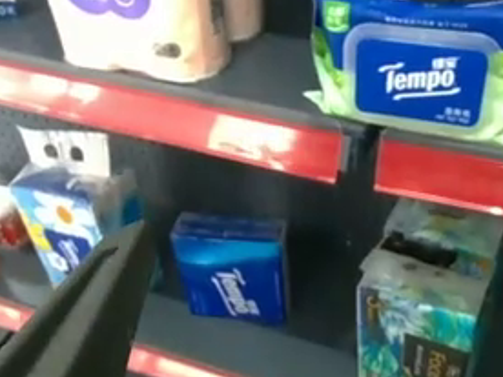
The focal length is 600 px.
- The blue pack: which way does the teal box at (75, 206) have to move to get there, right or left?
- Right
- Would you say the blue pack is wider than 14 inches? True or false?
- False
